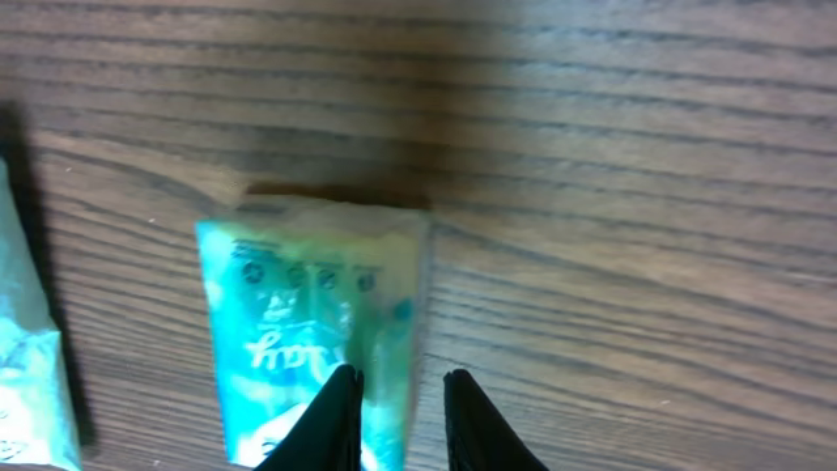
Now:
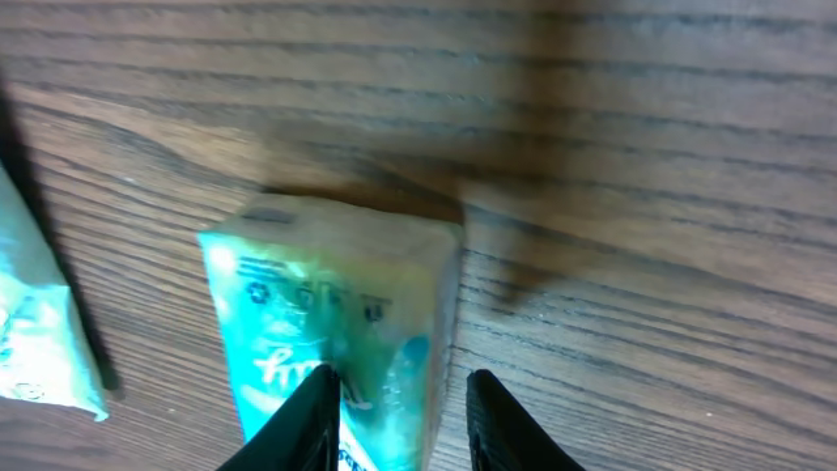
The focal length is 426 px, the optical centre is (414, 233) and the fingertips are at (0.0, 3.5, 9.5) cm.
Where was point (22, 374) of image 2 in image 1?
[1, 431]
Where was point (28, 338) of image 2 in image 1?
[13, 389]
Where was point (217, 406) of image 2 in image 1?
[212, 450]
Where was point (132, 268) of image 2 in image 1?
[137, 309]
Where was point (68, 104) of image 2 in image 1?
[99, 150]
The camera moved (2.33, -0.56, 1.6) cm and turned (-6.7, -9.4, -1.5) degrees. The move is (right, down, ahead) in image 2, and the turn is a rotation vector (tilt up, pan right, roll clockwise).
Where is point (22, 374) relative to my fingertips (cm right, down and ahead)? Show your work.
In image 1: (1, 431)
Lens distortion: small
With the camera's turn undone = (1, 431) rotated by (6.7, 9.4, 1.5) degrees = (128, 345)
Parallax in x = 128 − 22 = 106 px
Pixels from centre = 128 − 414 = -286 px
Depth = (focal length × move right − pixels from centre × move ahead) / parallax = (426 × 2.33 − (-286) × 1.6) / 106 = (992.58 − (-457.6)) / 106 = 1450.18 / 106 = 13.7 cm
Right of the camera ≈ -12.8 cm
Down from the camera ≈ 4.6 cm
From the fingertips = (right, down, depth) − fingertips = (-12.8, 4.6, 13.7) − (0.0, 3.5, 9.5) = (-12.8, 1.1, 4.2) cm
Between the fingers? no
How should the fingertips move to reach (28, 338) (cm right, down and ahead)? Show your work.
In image 1: (13, 389)
Lens distortion: small
With the camera's turn undone = (13, 389) rotated by (6.7, 9.4, 1.5) degrees = (135, 311)
Parallax in x = 135 − 28 = 107 px
Pixels from centre = 135 − 414 = -279 px
Depth = (focal length × move right − pixels from centre × move ahead) / parallax = (426 × 2.33 − (-279) × 1.6) / 107 = (992.58 − (-446.4)) / 107 = 1438.98 / 107 = 13.4 cm
Right of the camera ≈ -12.3 cm
Down from the camera ≈ 3.4 cm
From the fingertips = (right, down, depth) − fingertips = (-12.3, 3.4, 13.4) − (0.0, 3.5, 9.5) = (-12.3, -0.1, 3.9) cm
Between the fingers? no
